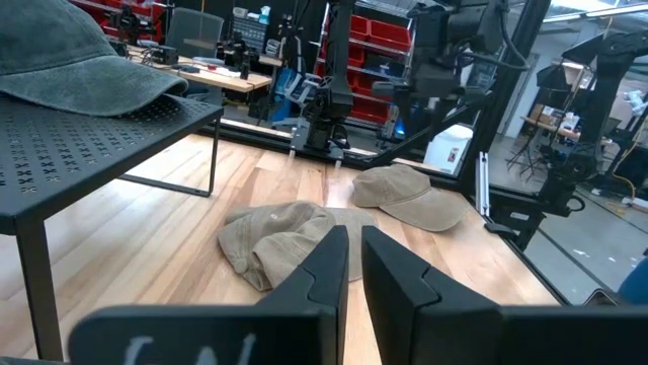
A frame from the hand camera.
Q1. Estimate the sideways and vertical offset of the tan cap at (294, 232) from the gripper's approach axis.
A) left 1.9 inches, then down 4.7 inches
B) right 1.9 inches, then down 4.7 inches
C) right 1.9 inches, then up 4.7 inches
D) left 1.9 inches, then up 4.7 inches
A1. A

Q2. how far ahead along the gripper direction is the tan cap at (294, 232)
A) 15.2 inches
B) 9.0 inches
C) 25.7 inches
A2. B

